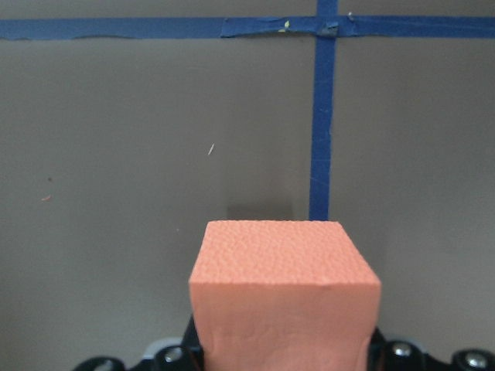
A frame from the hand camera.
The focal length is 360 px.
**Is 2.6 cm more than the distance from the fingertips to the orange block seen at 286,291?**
No

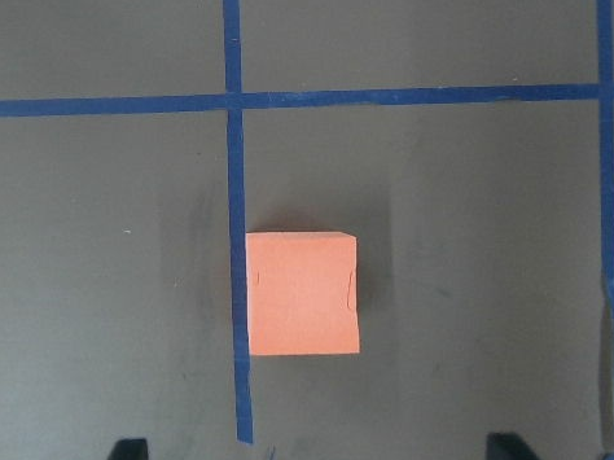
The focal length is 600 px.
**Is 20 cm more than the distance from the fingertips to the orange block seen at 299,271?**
Yes

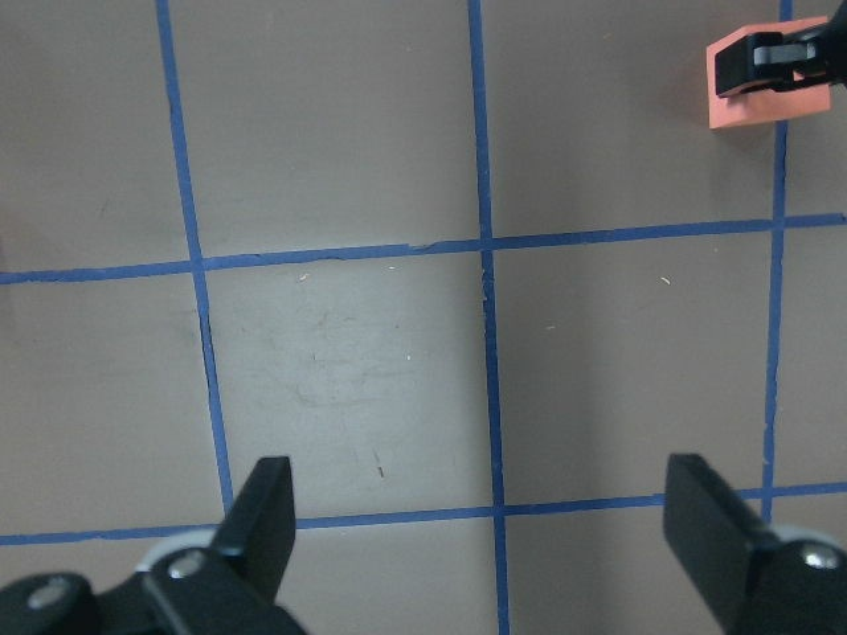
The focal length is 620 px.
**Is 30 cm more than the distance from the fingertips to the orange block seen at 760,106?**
No

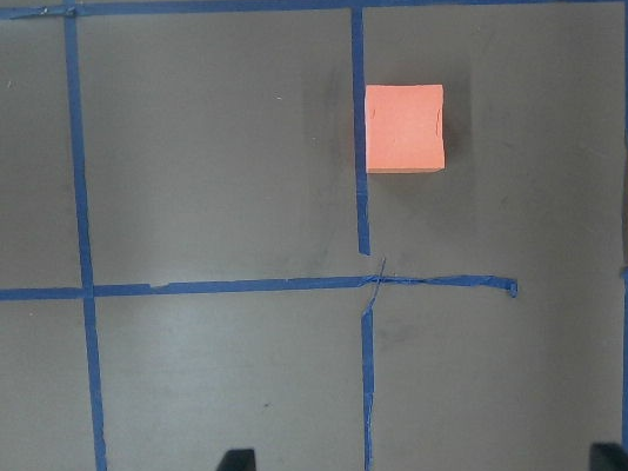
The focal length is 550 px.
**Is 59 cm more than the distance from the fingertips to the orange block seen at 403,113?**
Yes

